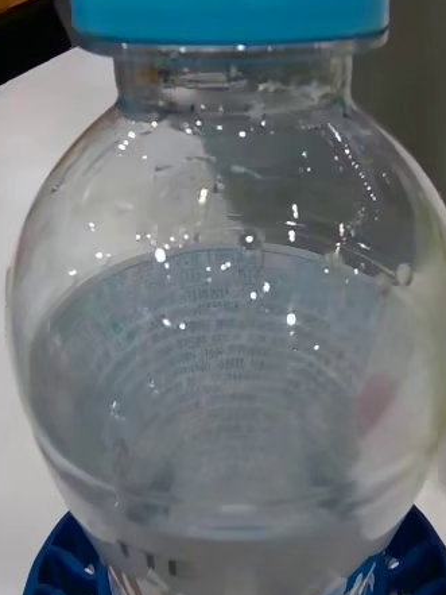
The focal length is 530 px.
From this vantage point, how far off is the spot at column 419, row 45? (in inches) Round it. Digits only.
9

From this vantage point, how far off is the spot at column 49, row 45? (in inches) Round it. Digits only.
45

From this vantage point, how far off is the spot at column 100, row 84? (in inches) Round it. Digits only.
28

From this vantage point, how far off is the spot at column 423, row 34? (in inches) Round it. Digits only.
9

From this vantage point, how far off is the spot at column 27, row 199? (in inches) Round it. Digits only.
22

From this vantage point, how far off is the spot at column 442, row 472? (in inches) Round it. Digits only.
11

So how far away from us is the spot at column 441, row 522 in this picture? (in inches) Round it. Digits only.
10

